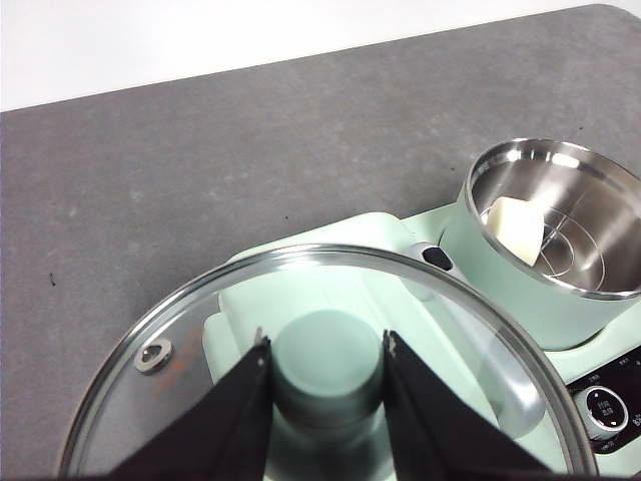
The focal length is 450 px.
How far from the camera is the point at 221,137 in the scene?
56.9 cm

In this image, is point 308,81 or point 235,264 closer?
point 235,264

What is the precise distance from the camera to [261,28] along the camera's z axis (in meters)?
0.632

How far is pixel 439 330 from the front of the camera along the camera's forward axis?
0.747ft

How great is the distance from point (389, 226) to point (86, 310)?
0.280 metres

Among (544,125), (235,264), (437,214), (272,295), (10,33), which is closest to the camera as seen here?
(235,264)

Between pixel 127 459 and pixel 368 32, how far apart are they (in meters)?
0.746

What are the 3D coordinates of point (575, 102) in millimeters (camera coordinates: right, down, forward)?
(370, -207, 684)

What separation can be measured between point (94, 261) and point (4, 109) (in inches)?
10.92

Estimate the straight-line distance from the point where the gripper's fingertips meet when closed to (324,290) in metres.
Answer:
0.096

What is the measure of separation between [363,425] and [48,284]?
0.416 m

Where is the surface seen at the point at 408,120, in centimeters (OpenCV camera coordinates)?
(10.9, -16.5, 62.3)

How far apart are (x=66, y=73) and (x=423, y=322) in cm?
55.4

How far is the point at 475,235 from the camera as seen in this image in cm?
33.8

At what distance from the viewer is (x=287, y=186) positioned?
527mm

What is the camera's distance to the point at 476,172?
0.360 meters

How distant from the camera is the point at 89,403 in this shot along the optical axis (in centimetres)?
14.6

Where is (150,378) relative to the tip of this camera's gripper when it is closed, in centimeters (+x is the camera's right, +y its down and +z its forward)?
(-6.6, 2.1, 4.4)

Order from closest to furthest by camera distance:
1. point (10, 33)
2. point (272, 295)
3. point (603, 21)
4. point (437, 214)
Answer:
1. point (272, 295)
2. point (437, 214)
3. point (10, 33)
4. point (603, 21)

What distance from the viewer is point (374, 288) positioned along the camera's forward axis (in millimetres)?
248

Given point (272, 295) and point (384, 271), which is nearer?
point (384, 271)

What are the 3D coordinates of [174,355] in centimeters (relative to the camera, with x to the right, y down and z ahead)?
(-6.0, 4.4, 17.7)

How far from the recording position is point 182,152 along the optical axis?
54.6cm

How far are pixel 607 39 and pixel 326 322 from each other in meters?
0.938

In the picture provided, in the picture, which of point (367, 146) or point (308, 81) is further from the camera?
point (308, 81)

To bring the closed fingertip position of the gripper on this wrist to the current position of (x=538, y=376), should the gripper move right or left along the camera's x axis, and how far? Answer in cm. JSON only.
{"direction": "right", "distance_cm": 7.1}

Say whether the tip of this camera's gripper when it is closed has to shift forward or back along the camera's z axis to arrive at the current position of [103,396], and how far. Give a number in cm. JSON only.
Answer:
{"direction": "forward", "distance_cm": 2.6}
